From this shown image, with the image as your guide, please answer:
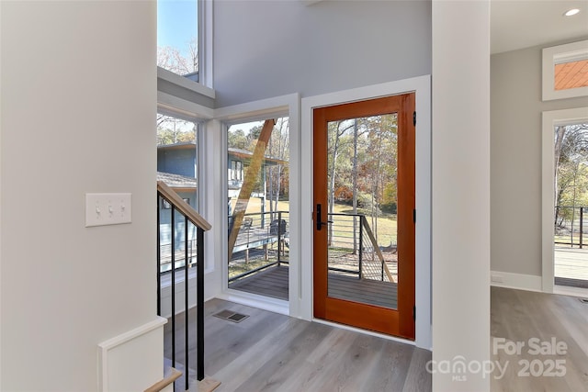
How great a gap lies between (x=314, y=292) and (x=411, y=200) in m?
1.25

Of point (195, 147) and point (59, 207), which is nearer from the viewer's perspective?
point (59, 207)

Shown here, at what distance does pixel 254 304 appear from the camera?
3129 millimetres

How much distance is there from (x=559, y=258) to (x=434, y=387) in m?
3.89

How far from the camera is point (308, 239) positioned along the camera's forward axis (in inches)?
108

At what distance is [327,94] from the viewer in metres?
2.65

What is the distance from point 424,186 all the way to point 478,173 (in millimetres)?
1054

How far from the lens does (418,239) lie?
2.29m

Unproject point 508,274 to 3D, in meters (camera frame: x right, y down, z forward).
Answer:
(2.78, 1.01, 3.69)

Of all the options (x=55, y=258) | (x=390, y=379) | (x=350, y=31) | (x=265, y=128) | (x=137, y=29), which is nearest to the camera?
(x=55, y=258)

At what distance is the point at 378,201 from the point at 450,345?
4.57 feet

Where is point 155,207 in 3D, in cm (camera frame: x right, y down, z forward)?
(-67, 6, 138)

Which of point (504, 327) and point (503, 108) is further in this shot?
point (503, 108)

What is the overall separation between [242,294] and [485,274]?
8.74 ft

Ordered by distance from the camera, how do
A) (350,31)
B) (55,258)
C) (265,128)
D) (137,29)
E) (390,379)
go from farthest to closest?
(265,128) > (350,31) > (390,379) > (137,29) > (55,258)

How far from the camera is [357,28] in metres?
2.53

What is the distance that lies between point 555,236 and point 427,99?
10.1 feet

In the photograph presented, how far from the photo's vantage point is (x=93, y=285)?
1143mm

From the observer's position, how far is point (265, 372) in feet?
6.47

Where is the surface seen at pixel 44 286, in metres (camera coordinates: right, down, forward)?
(-0.89, 0.32, 1.01)

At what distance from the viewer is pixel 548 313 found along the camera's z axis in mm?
2867

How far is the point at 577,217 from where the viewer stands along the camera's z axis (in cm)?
371
